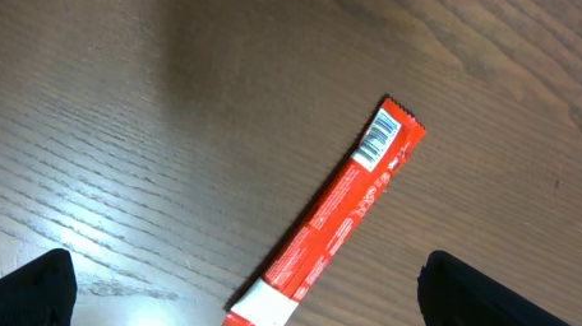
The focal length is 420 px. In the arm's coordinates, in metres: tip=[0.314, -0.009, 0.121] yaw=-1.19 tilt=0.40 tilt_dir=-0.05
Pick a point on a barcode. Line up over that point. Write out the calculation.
Barcode: at (384, 127)
Spot straight below the gripper: (199, 168)
Error right in the picture ≈ 0.103 m
Error up in the picture ≈ 0.022 m
Picture right, in the arm's axes = (cos(yaw), sin(yaw)) = (cos(-1.19), sin(-1.19)) = (0.372, -0.928)
Picture up, in the arm's axes = (-sin(yaw), cos(yaw)) = (0.928, 0.372)
Move = error right * picture right + error up * picture up = 0.103 * (0.372, -0.928) + 0.022 * (0.928, 0.372) = (0.059, -0.087) m
New position = tip + move = (0.314, -0.009) + (0.059, -0.087) = (0.373, -0.096) m
Length of the move = sqrt(0.059^2 + (-0.087)^2) = 0.105 m
Lined up before moving (within 0.02 m)? 0.105 >= 0.02, so no
